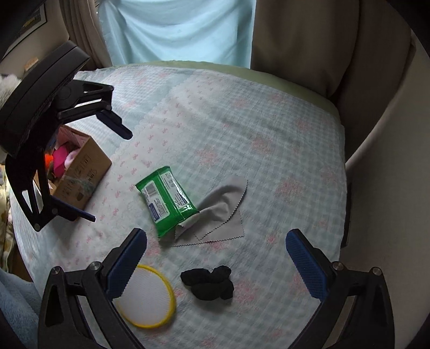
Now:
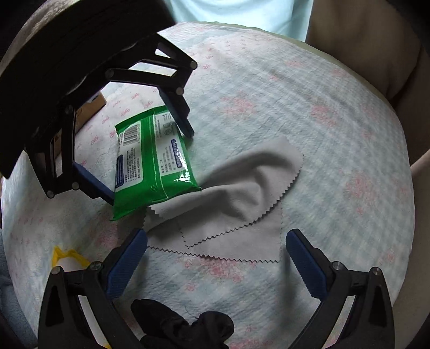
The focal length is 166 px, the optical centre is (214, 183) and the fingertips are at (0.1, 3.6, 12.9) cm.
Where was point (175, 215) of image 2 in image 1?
[190, 226]
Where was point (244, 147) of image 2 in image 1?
[214, 184]
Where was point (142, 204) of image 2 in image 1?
[173, 225]
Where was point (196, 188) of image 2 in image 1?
[196, 211]
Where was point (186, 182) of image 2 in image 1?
[191, 209]
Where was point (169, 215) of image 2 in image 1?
[187, 226]
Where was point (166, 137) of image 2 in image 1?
[173, 188]
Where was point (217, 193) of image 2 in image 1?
[207, 211]
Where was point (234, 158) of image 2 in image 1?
[211, 192]
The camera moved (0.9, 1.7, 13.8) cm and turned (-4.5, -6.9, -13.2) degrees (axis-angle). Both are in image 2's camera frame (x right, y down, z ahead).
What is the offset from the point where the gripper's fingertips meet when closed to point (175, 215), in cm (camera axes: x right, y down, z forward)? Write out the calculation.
In image 1: (190, 226)
Lens distortion: small
Without the rotation = (190, 226) rotated by (4.5, 6.9, 13.2) degrees = (203, 208)
Shift in x = 203 - 175 = 28 px
Pixels from centre = 203 - 214 = -11 px
Depth = (focal length × move right - pixels from centre × move ahead) / shift = (166 × 0.9 - (-11) × 13.8) / 28 = (149.4 - (-151.8)) / 28 = 301.2 / 28 = 10.8 cm
Right of the camera = (x - centre x) × depth / focal length = (175 - 214) × 10.8 / 166 = -2.5 cm
Down from the camera = (y - centre y) × depth / focal length = (215 - 183) × 10.8 / 166 = 2.1 cm
Offset = (right, down, depth) - fingertips = (-2.5, 2.1, 10.8) - (0.1, 3.6, 12.9) = (-2.6, -1.5, -2.1) cm
Between the fingers? no
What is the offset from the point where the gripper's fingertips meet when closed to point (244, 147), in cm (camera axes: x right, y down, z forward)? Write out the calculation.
In image 1: (214, 184)
Lens distortion: too large to triangulate
Estimated depth ≈ 14.9 cm
Right of the camera = (x - centre x) × depth / focal length = (244 - 214) × 14.9 / 166 = 2.7 cm
Down from the camera = (y - centre y) × depth / focal length = (147 - 183) × 14.9 / 166 = -3.2 cm
Offset = (right, down, depth) - fingertips = (2.7, -3.2, 14.9) - (0.1, 3.6, 12.9) = (2.6, -6.8, 2.0) cm
Between the fingers? no
